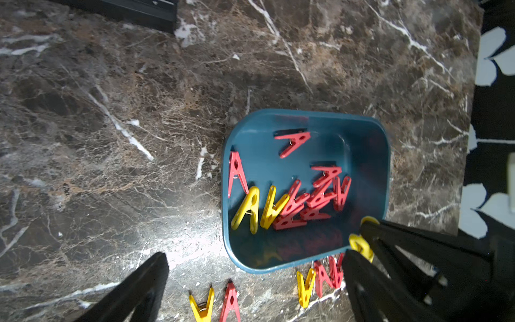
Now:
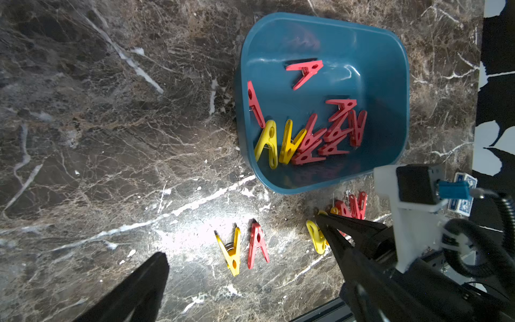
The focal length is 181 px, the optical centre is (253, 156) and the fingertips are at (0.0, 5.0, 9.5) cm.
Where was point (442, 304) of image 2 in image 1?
out of view
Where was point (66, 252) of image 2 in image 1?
[38, 311]
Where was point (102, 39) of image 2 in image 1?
[101, 112]
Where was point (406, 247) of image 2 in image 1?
out of view
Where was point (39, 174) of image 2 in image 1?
[24, 236]
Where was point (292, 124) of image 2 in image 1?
[276, 190]
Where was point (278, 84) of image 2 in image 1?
[266, 152]
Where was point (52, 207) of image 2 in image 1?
[31, 266]
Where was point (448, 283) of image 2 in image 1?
out of view
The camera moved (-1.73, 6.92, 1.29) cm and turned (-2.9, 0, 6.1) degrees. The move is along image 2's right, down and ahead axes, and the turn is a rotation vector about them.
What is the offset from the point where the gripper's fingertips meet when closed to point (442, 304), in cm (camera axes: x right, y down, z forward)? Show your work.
Same point in image 1: out of view, so can't triangulate
Estimated depth ≈ 14.6 cm
Right of the camera ≈ 15.3 cm
Down from the camera ≈ 11.2 cm
From the fingertips = (right, down, depth) - fingertips = (15.3, 11.2, 14.6) - (0.0, 5.0, 9.5) = (15.3, 6.2, 5.1) cm
Between the fingers? no
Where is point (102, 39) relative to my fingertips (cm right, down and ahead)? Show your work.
Same point in image 1: (101, 112)
Lens distortion: small
With the camera's turn undone = (101, 112) rotated by (2.9, 0, -6.1) degrees = (95, 119)
Shift in y = 119 - 39 = 80 px
Pixels from centre = 119 - 156 = -37 px
Depth = (focal length · move down - pixels from centre · move ahead) / shift = (181 · 6.92 - (-37) · 1.29) / 80 = (1252.52 - (-47.73)) / 80 = 1300.25 / 80 = 16.3 cm
Right of the camera ≈ -13.6 cm
Down from the camera ≈ -9.9 cm
From the fingertips = (right, down, depth) - fingertips = (-13.6, -9.9, 16.3) - (0.0, 5.0, 9.5) = (-13.6, -14.9, 6.8) cm
Between the fingers? no
